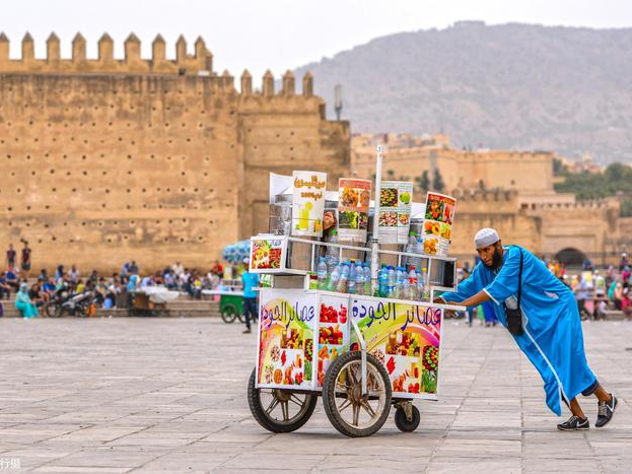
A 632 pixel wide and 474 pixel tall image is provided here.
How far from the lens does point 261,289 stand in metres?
12.7

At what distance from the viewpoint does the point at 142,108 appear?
2720 inches

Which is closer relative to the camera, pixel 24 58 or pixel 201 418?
pixel 201 418

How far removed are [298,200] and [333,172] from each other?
5672cm

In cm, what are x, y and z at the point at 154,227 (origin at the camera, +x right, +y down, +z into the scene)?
(-497, -28, 6914)

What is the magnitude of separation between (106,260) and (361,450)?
58004 millimetres

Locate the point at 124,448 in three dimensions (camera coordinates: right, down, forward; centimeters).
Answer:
(-94, 104, 1106)

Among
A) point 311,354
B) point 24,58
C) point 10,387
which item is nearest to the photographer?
point 311,354

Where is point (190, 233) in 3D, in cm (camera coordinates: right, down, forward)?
(-387, -9, 6910)

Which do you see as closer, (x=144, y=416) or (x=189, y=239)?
(x=144, y=416)

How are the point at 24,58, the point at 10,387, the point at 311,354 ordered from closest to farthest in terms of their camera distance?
the point at 311,354, the point at 10,387, the point at 24,58

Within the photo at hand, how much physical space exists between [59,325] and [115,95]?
104 ft

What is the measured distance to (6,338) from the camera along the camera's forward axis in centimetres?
2960

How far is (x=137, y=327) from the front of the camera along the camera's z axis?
122 ft

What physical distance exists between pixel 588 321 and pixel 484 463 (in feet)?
113

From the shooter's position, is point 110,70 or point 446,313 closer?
point 446,313

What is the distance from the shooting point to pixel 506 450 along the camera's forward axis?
11.0 meters

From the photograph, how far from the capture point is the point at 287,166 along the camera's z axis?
7003cm

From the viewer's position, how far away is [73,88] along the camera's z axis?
6850 cm

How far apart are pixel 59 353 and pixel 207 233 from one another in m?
45.0

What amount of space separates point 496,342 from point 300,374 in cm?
1804

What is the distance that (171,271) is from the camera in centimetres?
6435

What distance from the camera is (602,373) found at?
19.9 metres
